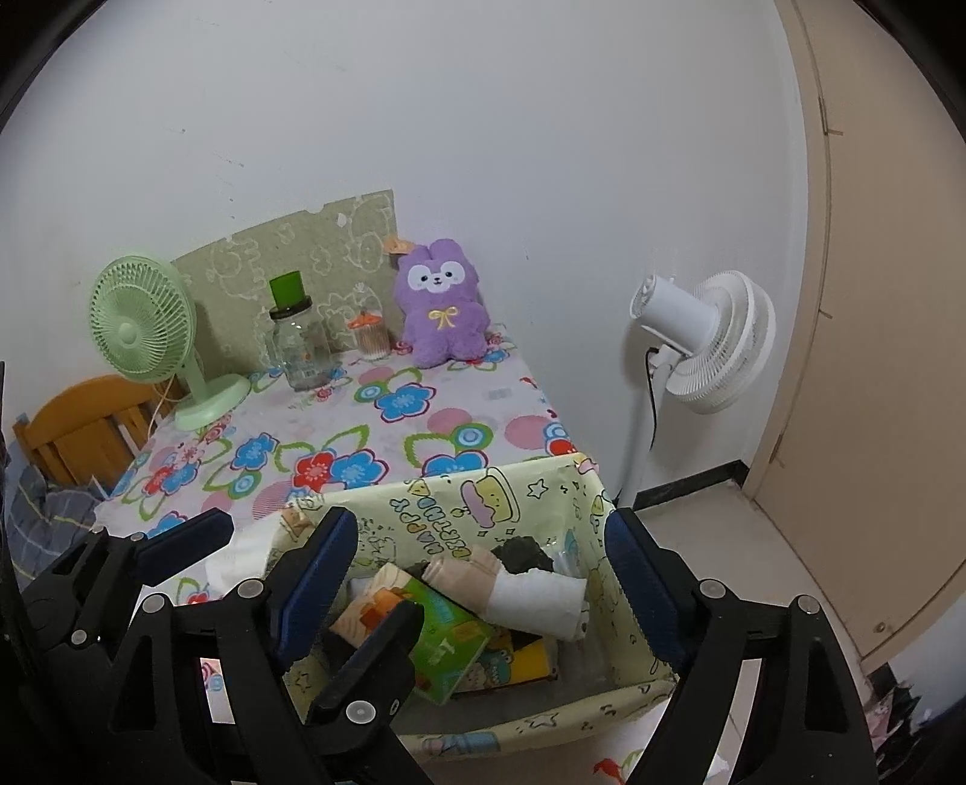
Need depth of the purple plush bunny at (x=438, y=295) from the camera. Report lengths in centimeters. Its depth is about 54cm.
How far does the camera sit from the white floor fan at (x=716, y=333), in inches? Looks like 22in.
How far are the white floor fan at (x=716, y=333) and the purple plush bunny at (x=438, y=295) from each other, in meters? Around 0.48m, point to point.
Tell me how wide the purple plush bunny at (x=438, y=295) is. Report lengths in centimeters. Best guess: 12cm.
